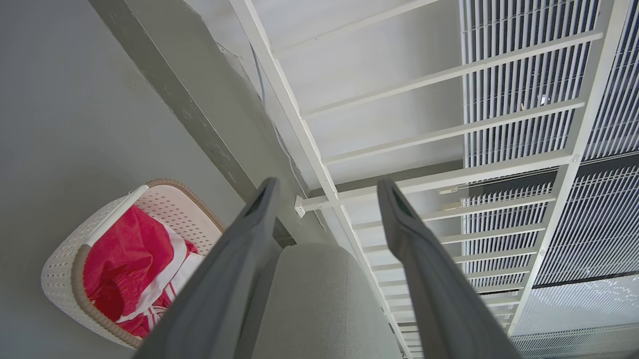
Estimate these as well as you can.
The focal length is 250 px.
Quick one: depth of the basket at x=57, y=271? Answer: Close to 29.2 centimeters.
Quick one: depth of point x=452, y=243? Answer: Close to 112.1 centimeters.
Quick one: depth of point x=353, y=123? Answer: Close to 103.1 centimeters.
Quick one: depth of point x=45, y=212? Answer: Close to 35.2 centimeters.
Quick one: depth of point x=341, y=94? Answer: Close to 96.3 centimeters.
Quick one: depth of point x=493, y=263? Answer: Close to 123.9 centimeters.
